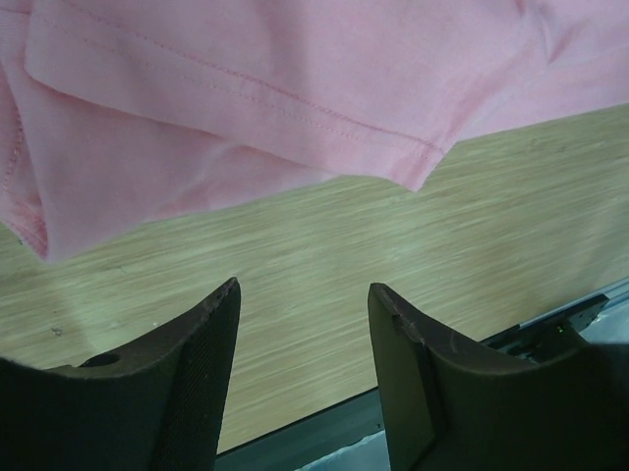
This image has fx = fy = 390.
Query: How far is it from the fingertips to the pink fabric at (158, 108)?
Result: 8.2cm
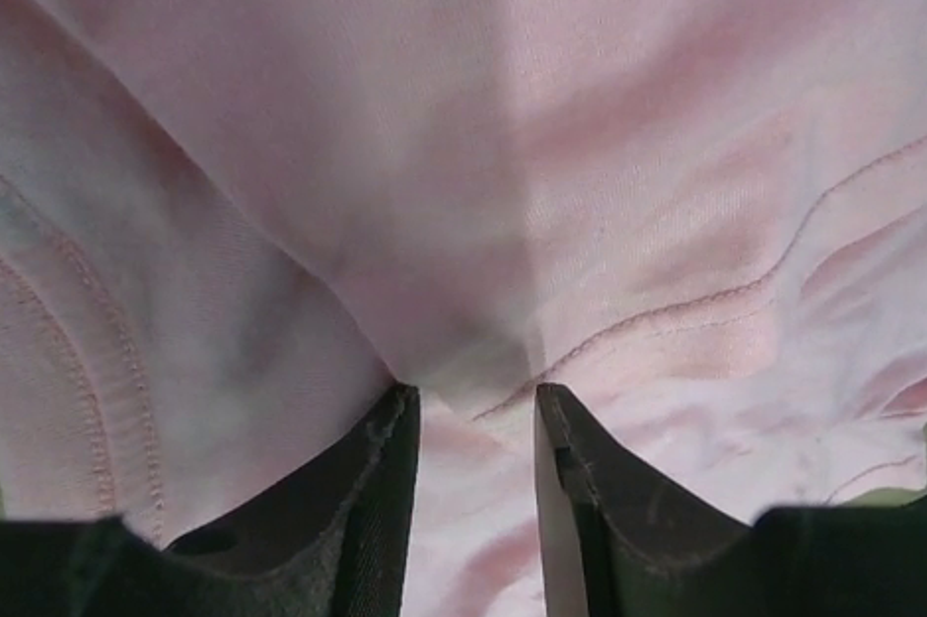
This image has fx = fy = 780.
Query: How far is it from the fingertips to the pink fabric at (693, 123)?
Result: 6.3cm
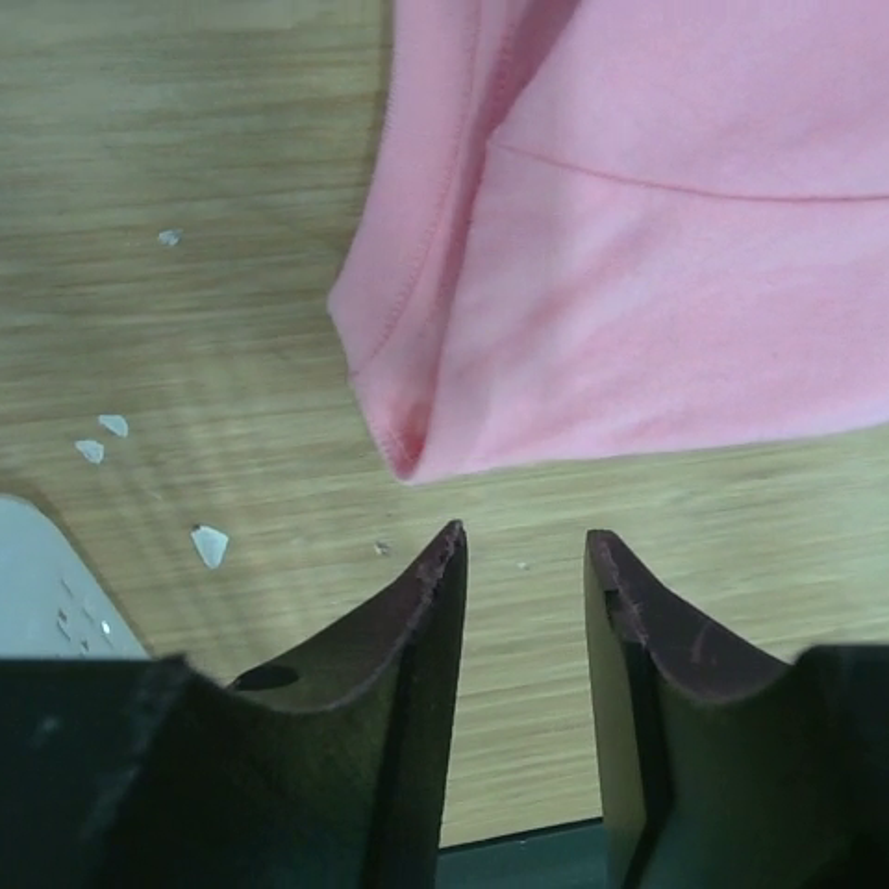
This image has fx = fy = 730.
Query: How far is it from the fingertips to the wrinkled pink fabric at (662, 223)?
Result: 7.4cm
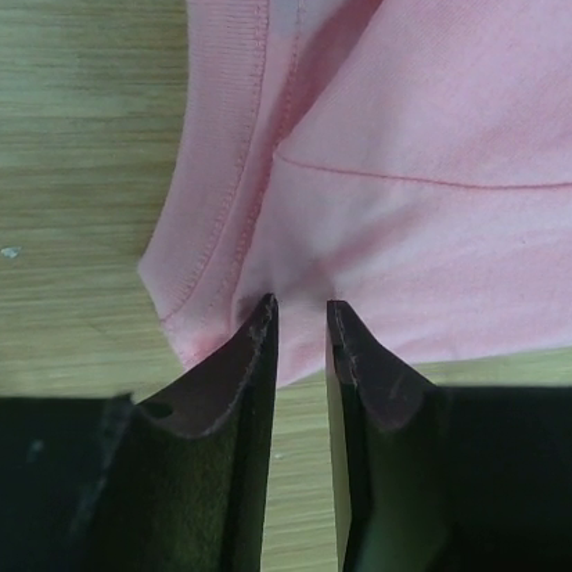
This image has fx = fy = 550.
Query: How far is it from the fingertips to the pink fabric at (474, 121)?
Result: 6.6cm
